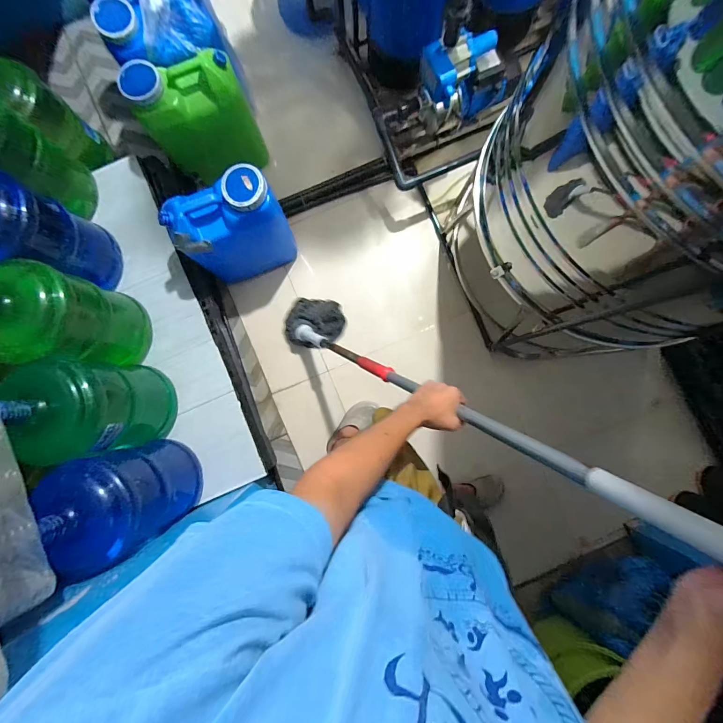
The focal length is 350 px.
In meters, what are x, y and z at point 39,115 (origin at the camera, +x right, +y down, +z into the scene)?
(-0.969, -0.740, 1.047)

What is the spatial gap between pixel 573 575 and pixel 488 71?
5.604 feet

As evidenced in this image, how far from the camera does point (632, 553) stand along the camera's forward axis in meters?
1.110

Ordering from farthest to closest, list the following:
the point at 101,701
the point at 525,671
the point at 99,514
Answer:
the point at 99,514 > the point at 525,671 > the point at 101,701

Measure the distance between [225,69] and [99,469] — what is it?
113.1cm

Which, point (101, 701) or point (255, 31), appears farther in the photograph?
point (255, 31)

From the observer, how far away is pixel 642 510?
358 mm

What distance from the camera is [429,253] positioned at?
135.6 cm

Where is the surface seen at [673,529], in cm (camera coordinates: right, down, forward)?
(30.1, 16.2, 33.6)

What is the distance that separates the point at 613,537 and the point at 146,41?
210.2cm

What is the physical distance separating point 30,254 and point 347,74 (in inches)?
53.40

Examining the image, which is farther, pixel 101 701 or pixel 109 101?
pixel 109 101

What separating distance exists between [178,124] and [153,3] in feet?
0.931

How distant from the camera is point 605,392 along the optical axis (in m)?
1.463

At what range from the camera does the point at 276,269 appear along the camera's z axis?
4.425ft

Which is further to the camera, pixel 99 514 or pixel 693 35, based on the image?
pixel 99 514

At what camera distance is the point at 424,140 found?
4.149ft

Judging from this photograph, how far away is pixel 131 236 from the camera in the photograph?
1.156m

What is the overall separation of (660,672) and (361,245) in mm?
1319

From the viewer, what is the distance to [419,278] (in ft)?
4.508

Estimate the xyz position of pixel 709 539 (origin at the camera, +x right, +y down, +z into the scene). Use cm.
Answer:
(31.1, 16.0, 31.2)

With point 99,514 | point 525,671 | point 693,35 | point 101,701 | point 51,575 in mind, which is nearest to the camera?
point 101,701

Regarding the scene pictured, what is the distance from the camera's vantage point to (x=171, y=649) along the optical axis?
0.140 metres
